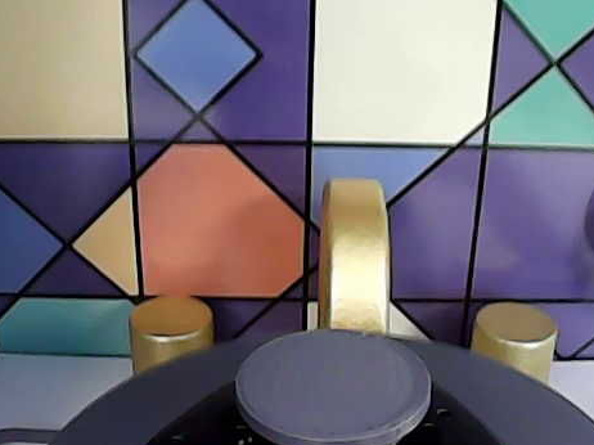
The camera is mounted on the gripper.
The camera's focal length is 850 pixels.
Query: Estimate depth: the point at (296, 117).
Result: 0.273 metres
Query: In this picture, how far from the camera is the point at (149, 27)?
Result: 0.263 metres
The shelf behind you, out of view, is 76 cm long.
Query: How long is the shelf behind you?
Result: 76 cm
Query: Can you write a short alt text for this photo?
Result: A gold faucet stands before a colourful geometric tiled wall, with a dark grey round object in the foreground.
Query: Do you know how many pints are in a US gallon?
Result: 8 pints
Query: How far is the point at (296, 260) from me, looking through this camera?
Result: 0.294 metres
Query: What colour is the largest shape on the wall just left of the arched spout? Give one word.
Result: Orange
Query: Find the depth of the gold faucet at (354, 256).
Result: 0.218 metres
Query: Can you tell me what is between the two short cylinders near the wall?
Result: An arched gold spout is between the two short cylinders.
